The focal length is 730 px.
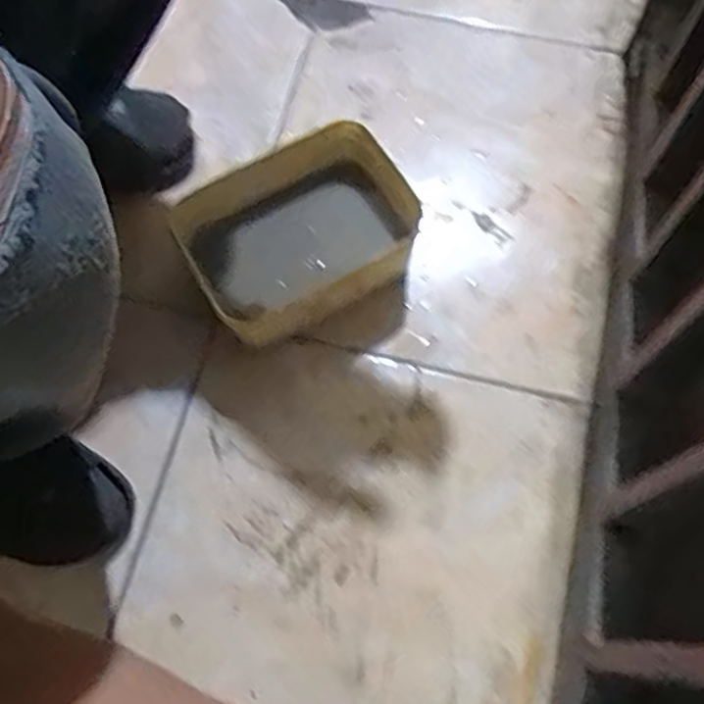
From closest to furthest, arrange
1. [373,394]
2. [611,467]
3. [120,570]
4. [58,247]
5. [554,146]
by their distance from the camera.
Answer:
[58,247] → [611,467] → [120,570] → [373,394] → [554,146]

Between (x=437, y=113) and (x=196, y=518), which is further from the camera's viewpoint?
(x=437, y=113)

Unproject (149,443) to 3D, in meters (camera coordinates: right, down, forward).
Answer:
(-0.176, 0.079, 0.635)

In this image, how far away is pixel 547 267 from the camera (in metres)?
0.698

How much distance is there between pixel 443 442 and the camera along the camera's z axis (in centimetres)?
63.9

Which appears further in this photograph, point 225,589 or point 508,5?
point 508,5

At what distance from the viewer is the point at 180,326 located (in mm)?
667

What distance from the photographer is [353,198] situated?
2.182 feet

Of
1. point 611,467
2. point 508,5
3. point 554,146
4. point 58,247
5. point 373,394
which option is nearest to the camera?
point 58,247

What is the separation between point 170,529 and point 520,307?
37.0 centimetres

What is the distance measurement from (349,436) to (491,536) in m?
0.146

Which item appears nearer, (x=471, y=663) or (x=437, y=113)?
(x=471, y=663)

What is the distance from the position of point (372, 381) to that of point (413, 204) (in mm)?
160

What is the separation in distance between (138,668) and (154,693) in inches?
0.66

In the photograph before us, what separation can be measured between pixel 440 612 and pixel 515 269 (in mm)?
319

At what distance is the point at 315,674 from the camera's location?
576 mm

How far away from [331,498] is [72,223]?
0.419 m

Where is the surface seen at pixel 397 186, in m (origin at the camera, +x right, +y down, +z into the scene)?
(0.040, -0.145, 0.644)

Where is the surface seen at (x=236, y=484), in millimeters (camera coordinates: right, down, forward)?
(-99, 114, 626)

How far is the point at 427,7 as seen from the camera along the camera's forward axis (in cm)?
83.1

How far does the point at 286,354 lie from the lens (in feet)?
2.179

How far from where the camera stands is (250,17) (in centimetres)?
81.5

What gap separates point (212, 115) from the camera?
75.3 centimetres
